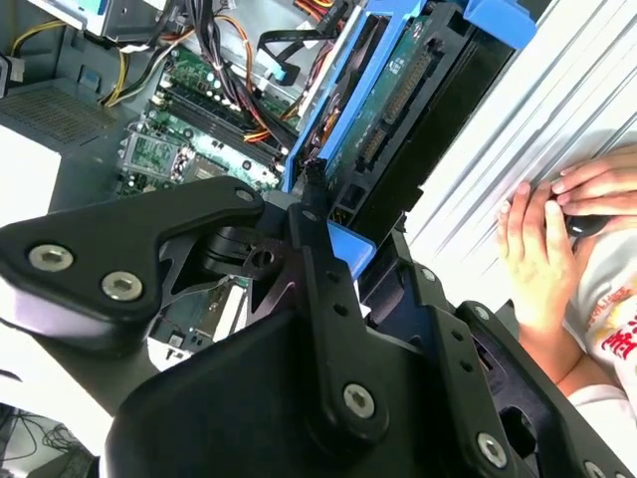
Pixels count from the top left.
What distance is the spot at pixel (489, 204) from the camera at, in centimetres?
49.8 cm

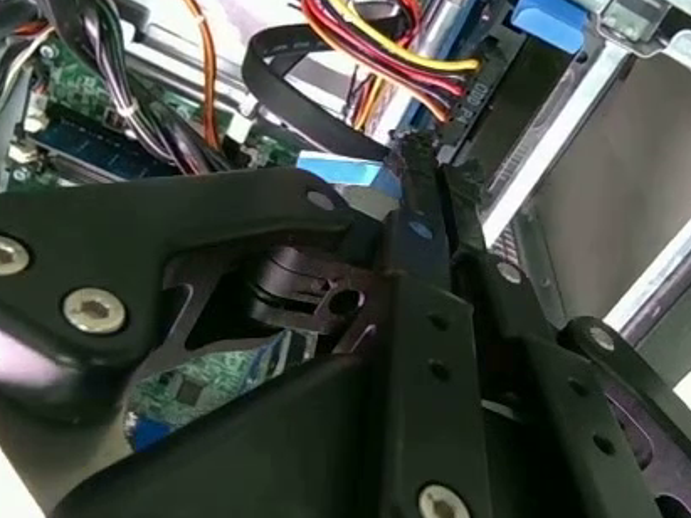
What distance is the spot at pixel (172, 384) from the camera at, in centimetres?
42.6 cm

